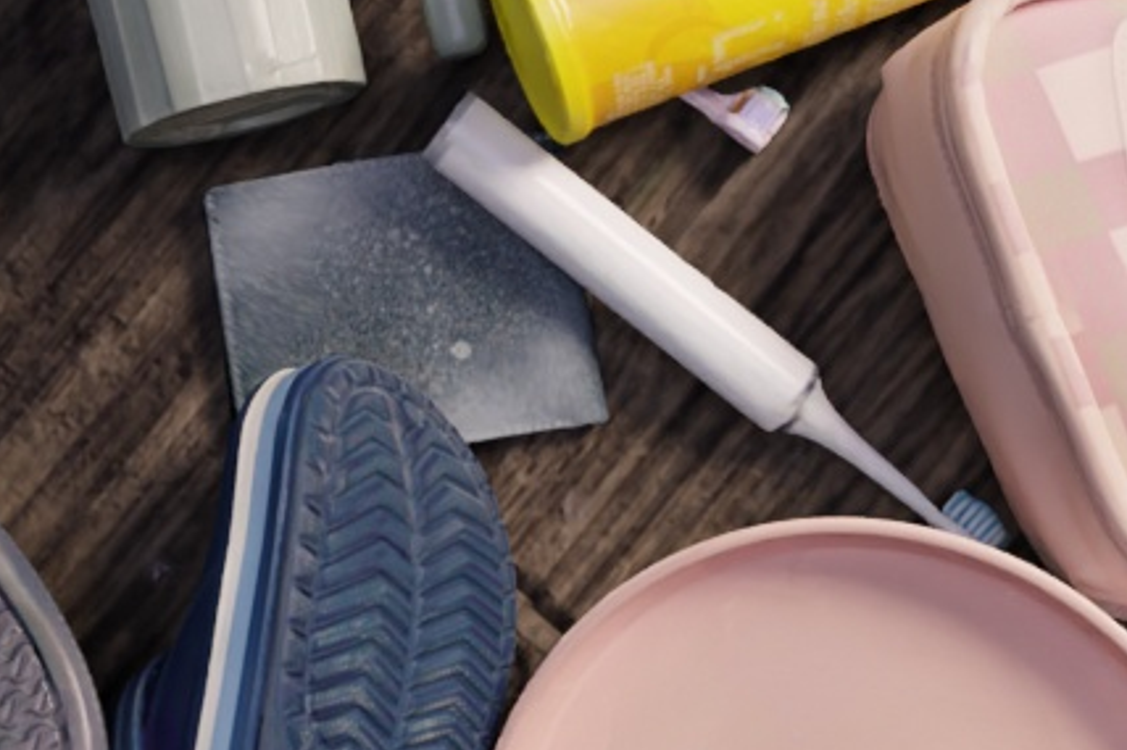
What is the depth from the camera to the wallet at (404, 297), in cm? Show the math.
Edges: (214, 292), (587, 295)
True size across the view ~ 12.0 cm
Size in the image = sqrt((587 - 214)**2 + (295 - 292)**2) = 373 px
Focal length ~ 2420 px
Depth = focal length * true size / size in the image = 2420 * 12.0 / 373 = 77.9 cm
